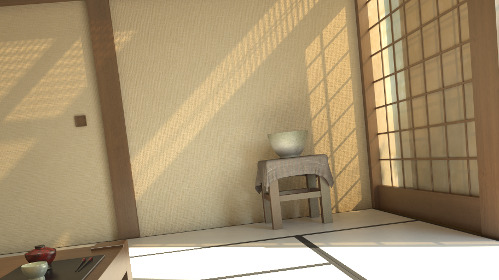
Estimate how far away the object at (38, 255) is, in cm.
163.1
